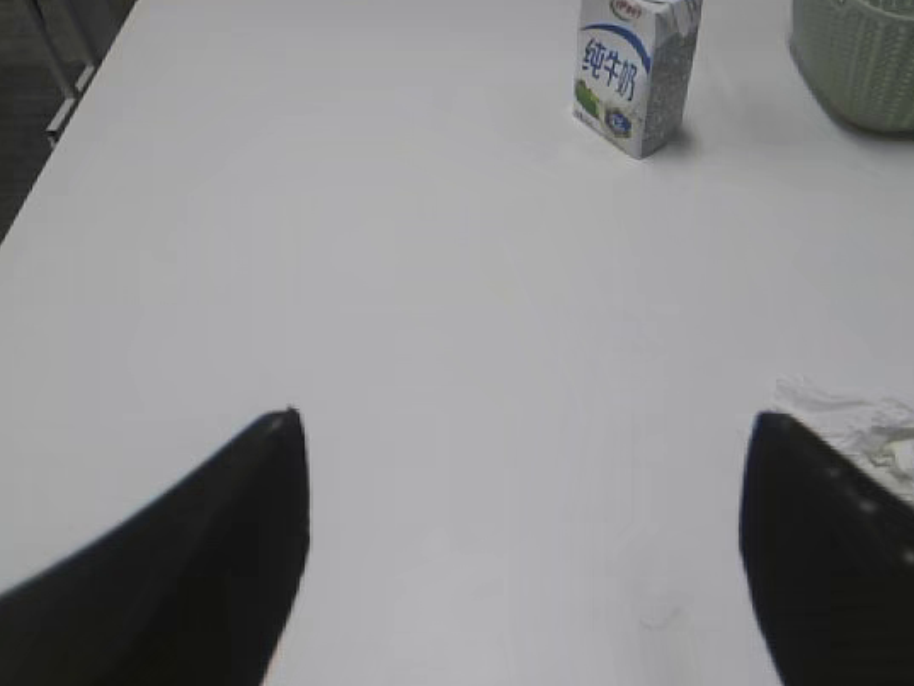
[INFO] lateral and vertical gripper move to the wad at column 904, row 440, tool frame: 6.7 inches to the right; 5.3 inches down.
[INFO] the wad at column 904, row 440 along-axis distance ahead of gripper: 8.5 inches.
